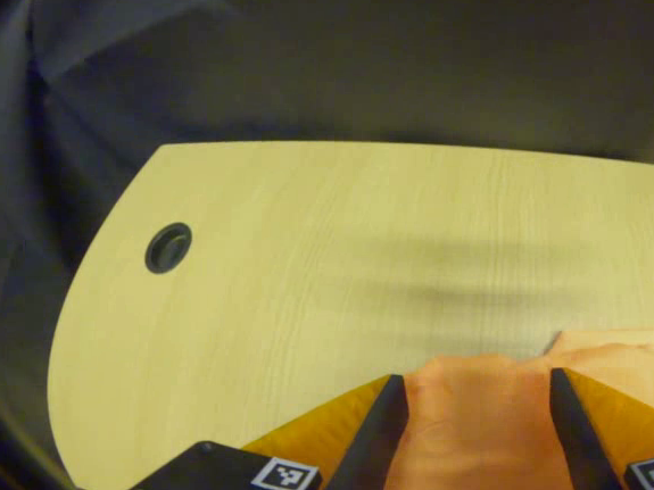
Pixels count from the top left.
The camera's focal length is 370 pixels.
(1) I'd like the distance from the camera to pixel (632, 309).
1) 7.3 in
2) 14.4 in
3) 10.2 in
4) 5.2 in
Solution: 1
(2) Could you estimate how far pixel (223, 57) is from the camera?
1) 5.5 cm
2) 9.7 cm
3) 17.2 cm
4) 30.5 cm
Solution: 4
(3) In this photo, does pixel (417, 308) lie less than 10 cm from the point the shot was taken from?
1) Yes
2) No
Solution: 2
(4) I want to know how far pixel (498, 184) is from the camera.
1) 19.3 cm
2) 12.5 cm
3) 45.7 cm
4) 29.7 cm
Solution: 4
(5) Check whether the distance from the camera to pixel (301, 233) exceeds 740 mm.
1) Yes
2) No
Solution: 2
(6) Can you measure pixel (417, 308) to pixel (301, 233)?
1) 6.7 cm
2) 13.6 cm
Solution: 2
